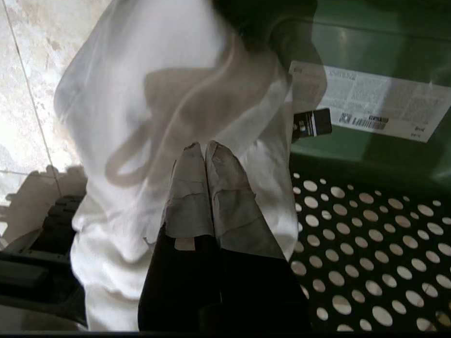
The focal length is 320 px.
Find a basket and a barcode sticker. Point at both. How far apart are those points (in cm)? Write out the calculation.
Basket: at (375, 149), depth ~ 43.2 cm
Barcode sticker: at (370, 100), depth ~ 40.0 cm
Gap in the image plane ~ 6.5 cm
Depth gap = 43.2 - 40.0 = 3.2 cm
Straight-line distance = sqrt(gap in the image plane**2 + depth gap**2) = sqrt(6.5**2 + 3.2**2) = 7.2 cm
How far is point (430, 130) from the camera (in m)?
0.397
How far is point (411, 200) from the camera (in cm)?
42.8
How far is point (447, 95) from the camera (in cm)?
37.1
